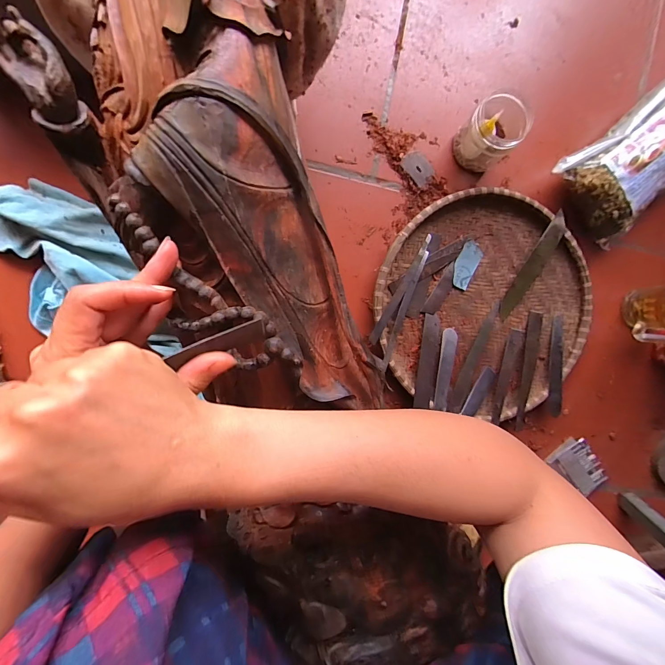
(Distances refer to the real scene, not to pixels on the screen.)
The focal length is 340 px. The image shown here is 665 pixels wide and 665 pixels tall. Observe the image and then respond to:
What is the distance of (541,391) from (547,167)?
35.0 centimetres

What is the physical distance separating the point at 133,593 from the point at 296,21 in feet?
1.551

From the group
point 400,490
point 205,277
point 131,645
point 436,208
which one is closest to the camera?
point 131,645

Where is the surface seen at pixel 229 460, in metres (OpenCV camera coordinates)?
(-0.052, 0.065, 0.171)

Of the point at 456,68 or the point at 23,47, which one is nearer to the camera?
the point at 23,47

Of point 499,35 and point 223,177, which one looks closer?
point 223,177

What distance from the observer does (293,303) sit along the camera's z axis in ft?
0.773

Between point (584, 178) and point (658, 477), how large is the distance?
52.0 centimetres

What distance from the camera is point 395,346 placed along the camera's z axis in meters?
0.510

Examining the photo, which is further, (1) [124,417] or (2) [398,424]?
(2) [398,424]

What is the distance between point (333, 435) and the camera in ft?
0.647

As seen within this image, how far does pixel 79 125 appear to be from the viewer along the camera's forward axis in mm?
219

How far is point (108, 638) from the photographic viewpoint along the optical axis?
0.144m

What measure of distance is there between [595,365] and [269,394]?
57.8cm

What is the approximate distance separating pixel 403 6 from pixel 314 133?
0.766 feet

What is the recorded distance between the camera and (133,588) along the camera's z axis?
16.2 centimetres

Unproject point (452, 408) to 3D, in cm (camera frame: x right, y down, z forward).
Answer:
(17.9, 11.3, 50.7)

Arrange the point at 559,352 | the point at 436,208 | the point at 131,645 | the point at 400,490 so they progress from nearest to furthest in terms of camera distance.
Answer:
the point at 131,645 < the point at 400,490 < the point at 436,208 < the point at 559,352

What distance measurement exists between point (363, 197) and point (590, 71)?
0.428 metres

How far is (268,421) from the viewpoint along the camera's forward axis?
0.622 ft

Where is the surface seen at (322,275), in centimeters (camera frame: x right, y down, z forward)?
(-0.7, -4.2, 25.0)

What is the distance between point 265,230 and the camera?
220 millimetres

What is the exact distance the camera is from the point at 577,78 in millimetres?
538
